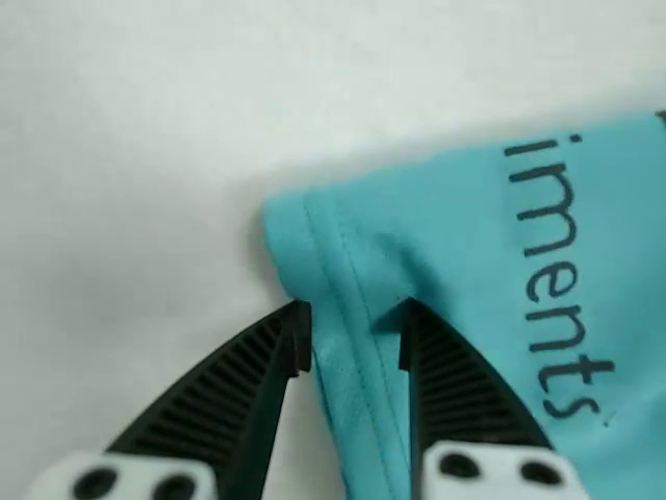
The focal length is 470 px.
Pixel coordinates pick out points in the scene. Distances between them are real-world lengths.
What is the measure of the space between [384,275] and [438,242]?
0.02m

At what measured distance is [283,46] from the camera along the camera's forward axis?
118 millimetres

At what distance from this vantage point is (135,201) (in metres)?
0.13

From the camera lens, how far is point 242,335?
114mm

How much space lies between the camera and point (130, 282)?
0.458 feet

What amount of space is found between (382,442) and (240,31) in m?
0.12

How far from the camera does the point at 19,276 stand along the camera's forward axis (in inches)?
5.51

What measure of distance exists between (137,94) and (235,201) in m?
0.04

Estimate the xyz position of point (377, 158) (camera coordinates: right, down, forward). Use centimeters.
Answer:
(1.2, -2.4, 12.7)

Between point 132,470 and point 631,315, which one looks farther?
point 631,315

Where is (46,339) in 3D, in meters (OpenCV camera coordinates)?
(-0.089, 0.028, 0.147)

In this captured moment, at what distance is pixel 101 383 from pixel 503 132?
5.64 inches

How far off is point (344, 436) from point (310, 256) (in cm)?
6.1

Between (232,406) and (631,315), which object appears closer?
(232,406)

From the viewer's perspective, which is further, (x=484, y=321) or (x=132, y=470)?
(x=484, y=321)

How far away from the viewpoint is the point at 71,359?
0.15m

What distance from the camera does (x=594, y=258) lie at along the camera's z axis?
0.431ft

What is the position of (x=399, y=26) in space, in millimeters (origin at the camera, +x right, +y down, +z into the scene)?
(16, -54, 116)

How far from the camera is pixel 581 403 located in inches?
5.63

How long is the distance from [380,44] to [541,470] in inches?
3.86

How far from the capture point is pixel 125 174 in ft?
0.42
